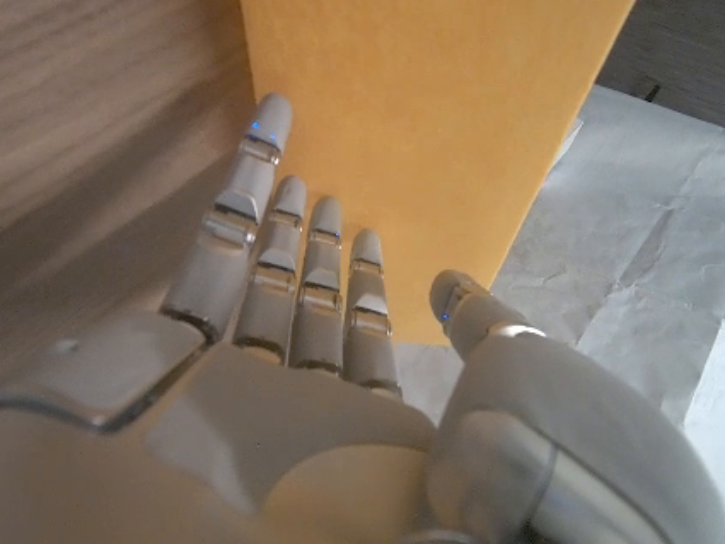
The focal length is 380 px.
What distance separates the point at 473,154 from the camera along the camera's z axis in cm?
15.6

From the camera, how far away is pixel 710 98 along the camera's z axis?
48.34 inches

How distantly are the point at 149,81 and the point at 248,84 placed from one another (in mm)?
47

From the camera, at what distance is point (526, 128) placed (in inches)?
5.75

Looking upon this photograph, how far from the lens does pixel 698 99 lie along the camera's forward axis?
4.079 feet

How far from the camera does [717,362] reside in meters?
0.472

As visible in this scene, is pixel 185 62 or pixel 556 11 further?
pixel 185 62

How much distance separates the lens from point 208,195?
0.197m

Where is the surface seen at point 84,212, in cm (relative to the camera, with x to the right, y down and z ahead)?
(-11.4, -2.2, 15.2)

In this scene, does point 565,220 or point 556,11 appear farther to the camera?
point 565,220

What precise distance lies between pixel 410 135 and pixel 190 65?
0.308 ft

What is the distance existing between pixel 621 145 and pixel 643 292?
1.052 feet

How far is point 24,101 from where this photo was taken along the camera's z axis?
0.390ft

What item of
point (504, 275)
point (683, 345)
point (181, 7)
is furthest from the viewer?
point (504, 275)

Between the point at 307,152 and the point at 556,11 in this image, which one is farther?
the point at 307,152

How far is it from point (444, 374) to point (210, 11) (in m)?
0.477

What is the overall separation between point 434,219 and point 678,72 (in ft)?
5.038

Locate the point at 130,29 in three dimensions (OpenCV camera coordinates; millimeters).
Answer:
(-82, -78, 132)

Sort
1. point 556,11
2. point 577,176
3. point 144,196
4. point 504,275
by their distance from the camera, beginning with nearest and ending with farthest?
point 556,11
point 144,196
point 504,275
point 577,176

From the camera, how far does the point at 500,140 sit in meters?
0.151

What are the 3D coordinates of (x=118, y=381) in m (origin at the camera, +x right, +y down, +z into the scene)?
(-0.039, 0.016, 0.059)

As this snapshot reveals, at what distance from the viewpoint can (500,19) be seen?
0.409 feet

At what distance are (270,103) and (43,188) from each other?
8.8cm
